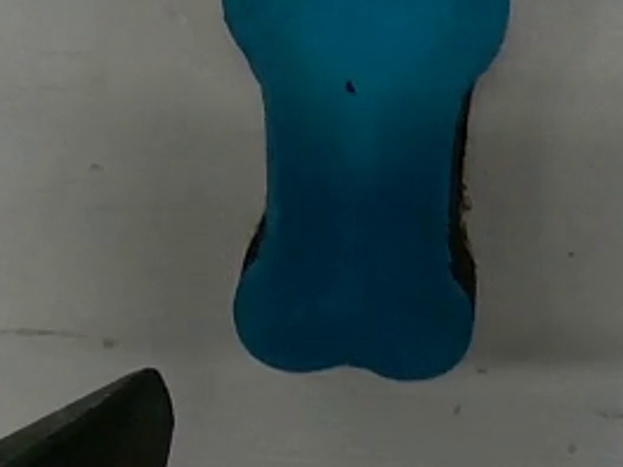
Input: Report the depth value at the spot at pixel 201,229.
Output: 168 mm
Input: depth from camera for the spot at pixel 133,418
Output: 140 mm
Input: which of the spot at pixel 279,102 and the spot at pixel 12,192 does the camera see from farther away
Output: The spot at pixel 12,192
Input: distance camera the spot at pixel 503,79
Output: 148 mm
